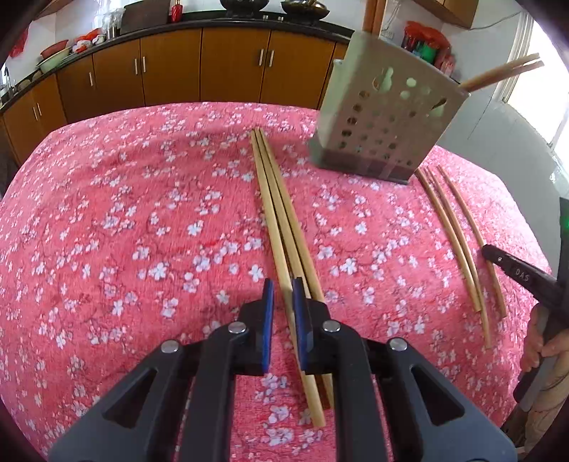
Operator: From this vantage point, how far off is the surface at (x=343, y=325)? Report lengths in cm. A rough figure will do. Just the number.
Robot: 7
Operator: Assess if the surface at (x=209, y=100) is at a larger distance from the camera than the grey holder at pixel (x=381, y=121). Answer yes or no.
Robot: Yes.
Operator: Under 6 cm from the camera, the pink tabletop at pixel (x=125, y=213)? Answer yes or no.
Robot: No.
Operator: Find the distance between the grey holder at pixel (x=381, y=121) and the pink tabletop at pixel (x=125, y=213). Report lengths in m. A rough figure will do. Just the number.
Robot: 0.23
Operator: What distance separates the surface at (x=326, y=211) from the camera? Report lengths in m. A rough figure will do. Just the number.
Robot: 0.17
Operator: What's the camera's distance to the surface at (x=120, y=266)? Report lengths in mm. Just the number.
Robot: 115
